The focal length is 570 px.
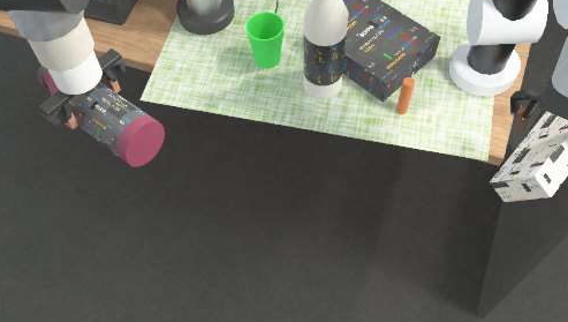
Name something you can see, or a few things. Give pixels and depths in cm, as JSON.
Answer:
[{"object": "bottle", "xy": [325, 34], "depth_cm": 99.3}, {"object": "box", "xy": [544, 157], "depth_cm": 80.4}]

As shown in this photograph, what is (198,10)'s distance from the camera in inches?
47.95

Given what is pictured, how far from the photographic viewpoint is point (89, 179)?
77.79 inches

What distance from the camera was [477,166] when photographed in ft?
6.435

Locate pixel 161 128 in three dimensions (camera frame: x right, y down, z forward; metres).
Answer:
(-0.149, -0.039, 0.683)

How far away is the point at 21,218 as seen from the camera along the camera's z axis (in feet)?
6.237

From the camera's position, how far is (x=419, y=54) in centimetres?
112.2

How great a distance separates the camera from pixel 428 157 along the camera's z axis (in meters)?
1.985

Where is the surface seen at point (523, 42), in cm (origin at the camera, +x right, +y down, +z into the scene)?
(40.8, -20.2, 103.5)

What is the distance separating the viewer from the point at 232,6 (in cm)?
124.2

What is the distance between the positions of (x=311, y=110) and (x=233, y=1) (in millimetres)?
318

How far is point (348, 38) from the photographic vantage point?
114.9 centimetres
